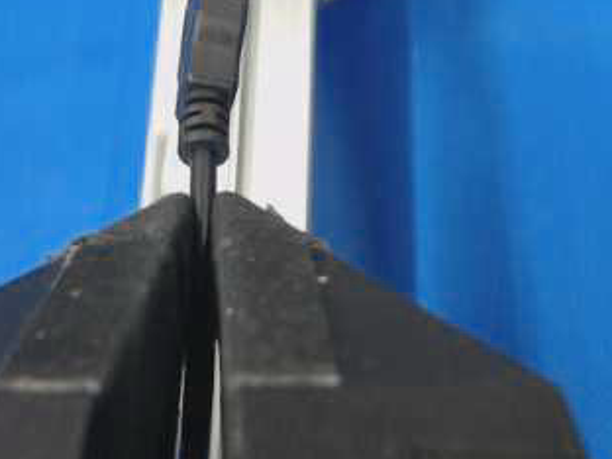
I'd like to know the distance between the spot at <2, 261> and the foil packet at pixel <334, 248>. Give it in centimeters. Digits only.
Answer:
can't see any foil packet
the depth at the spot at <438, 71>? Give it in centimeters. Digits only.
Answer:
26.9
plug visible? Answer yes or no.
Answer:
yes
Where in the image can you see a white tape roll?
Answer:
not in view
